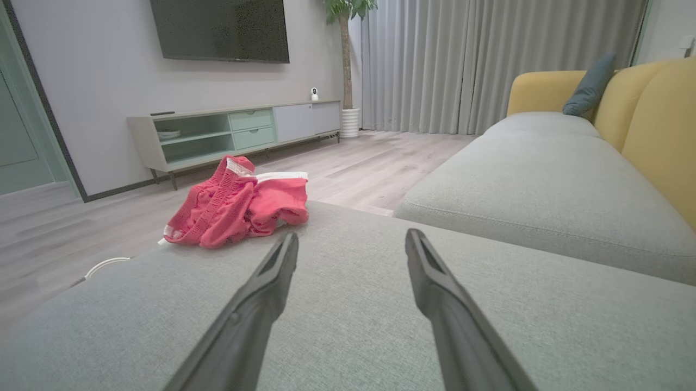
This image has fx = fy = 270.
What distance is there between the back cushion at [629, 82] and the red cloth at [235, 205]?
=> about 185.2 centimetres
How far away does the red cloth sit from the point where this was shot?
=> about 39.2 centimetres
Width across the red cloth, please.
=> about 13.5 centimetres
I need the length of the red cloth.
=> about 19.1 centimetres
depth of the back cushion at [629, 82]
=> about 122.0 centimetres
